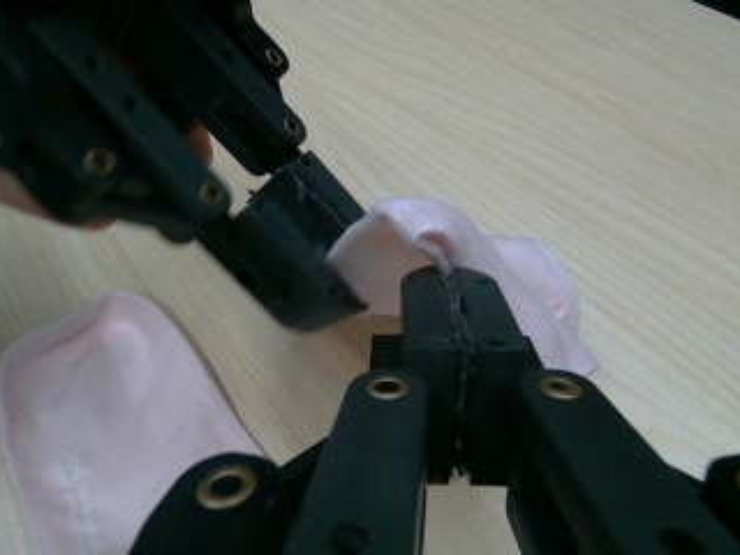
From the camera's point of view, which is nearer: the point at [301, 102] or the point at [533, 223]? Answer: point at [533, 223]
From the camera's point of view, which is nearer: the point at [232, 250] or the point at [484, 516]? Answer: point at [232, 250]
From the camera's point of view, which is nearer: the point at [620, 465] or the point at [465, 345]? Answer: point at [620, 465]
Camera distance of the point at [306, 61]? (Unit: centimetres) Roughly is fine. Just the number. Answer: 36
